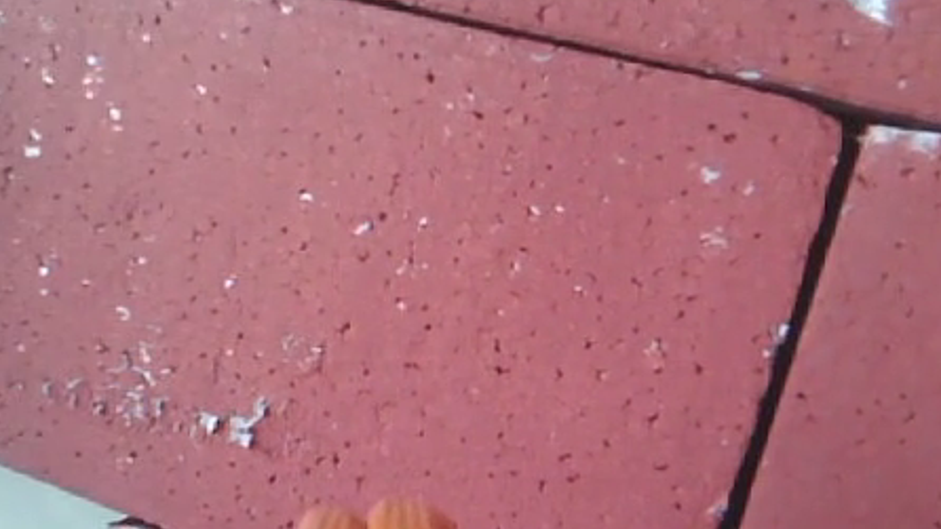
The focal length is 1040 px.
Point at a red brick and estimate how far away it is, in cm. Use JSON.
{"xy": [498, 266], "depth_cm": 20.0}
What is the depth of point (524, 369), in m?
0.200
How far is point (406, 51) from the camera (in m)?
0.204
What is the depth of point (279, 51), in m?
0.213
